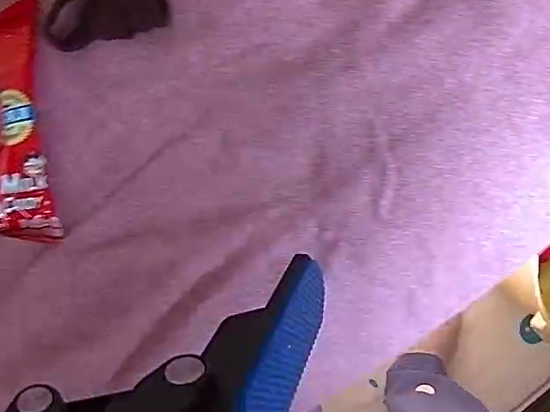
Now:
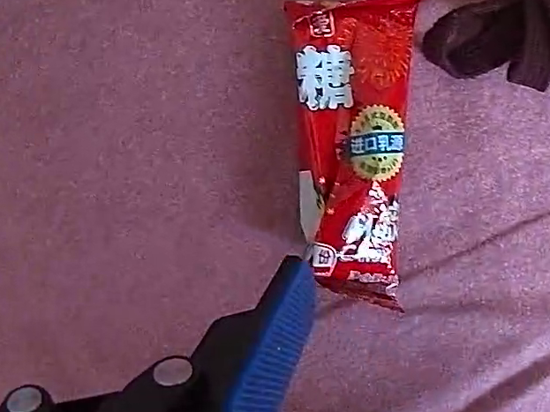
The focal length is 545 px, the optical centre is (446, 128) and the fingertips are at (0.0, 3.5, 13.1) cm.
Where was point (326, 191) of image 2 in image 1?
out of view
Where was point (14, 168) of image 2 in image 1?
out of view
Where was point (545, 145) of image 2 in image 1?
[160, 82]
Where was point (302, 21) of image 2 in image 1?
out of view
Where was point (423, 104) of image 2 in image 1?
[61, 79]
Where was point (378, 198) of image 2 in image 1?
[19, 158]
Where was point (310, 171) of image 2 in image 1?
out of view
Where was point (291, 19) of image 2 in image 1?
out of view
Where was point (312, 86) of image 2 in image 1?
out of view
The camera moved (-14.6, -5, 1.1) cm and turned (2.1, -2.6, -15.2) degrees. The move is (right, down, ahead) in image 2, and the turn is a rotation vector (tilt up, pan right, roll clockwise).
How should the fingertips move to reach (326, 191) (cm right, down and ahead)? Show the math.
In image 1: out of view, so can't triangulate
Depth by eye ≈ 16.7 cm
Right of the camera = (x - centre x) * depth / focal length = (326 - 446) * 16.7 / 545 = -3.7 cm
Down from the camera = (y - centre y) * depth / focal length = (191 - 128) * 16.7 / 545 = 1.9 cm
Offset = (right, down, depth) - fingertips = (-3.7, 1.9, 16.7) - (0.0, 3.5, 13.1) = (-3.7, -1.6, 3.6) cm
Would closing now pinch that exact spot? no
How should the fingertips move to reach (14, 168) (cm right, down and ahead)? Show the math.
In image 1: out of view, so can't triangulate
Depth by eye ≈ 15.7 cm
Right of the camera ≈ -16.3 cm
Down from the camera ≈ 1.5 cm
Offset = (right, down, depth) - fingertips = (-16.3, 1.5, 15.7) - (0.0, 3.5, 13.1) = (-16.3, -2.0, 2.6) cm
Would closing now pinch that exact spot? no
